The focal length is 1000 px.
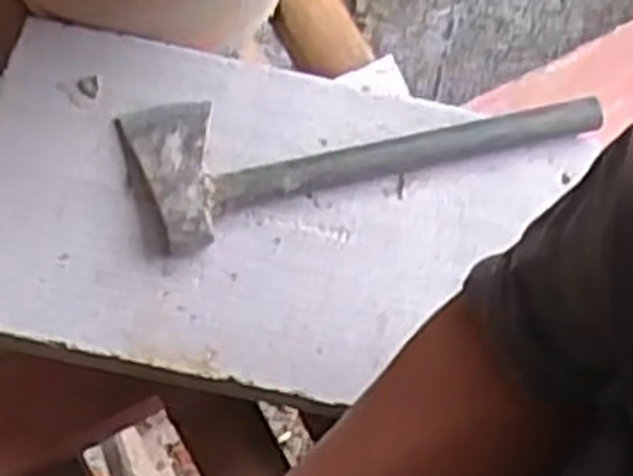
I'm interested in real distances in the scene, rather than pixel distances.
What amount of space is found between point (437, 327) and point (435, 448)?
0.06 meters

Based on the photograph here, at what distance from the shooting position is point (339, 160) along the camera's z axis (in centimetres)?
59.1

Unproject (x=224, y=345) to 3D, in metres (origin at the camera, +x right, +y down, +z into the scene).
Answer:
(-0.053, 0.062, 0.572)

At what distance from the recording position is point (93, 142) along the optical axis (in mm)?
598

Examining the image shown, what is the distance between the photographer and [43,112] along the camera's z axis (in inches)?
23.88

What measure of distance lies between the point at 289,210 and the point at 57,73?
0.542 feet

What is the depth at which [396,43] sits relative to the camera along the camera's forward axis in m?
1.53

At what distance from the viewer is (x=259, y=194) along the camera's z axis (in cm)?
58.2

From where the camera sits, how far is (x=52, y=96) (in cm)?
60.9

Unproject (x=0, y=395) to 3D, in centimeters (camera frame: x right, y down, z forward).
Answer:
(-21.6, 10.8, 67.7)

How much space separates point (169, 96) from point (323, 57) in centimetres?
14.8

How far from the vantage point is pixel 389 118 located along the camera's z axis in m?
0.62

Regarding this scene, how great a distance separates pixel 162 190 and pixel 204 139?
0.04 m

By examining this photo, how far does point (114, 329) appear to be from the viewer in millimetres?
569

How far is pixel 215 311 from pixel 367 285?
0.298 ft

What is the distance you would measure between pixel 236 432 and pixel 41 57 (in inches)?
10.41

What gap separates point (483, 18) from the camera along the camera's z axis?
62.85 inches

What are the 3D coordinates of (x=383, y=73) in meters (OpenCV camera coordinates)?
(0.047, -0.114, 0.702)
